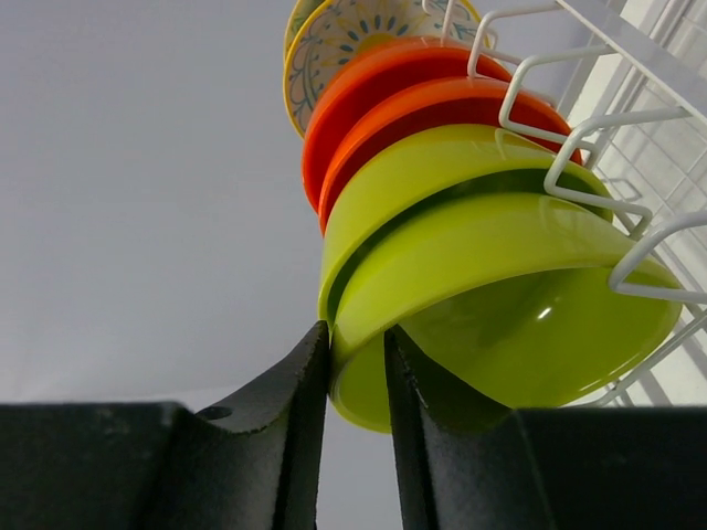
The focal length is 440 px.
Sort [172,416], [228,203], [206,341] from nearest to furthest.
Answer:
[172,416]
[228,203]
[206,341]

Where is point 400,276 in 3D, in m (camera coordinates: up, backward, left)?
(-0.001, -0.115, -0.010)

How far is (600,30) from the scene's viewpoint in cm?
13.7

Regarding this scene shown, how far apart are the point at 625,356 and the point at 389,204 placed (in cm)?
10.2

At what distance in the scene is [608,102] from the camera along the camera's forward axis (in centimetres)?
38.8

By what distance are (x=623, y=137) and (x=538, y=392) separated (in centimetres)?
37.6

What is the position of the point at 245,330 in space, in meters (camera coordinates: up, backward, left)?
(-0.109, -0.807, 0.216)

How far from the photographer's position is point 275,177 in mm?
564

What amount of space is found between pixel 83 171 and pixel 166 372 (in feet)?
1.602

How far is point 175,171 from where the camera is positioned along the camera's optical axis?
0.534m

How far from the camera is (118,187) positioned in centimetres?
53.8

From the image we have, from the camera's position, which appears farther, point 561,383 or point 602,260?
point 561,383

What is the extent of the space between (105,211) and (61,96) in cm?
15.4

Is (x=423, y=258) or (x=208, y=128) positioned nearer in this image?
(x=423, y=258)

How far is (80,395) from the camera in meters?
0.888

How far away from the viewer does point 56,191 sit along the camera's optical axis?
1.730ft

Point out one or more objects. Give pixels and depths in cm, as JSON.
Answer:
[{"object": "patterned cream bowl", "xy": [354, 27], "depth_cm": 26.7}]

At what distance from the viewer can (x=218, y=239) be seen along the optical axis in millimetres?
627
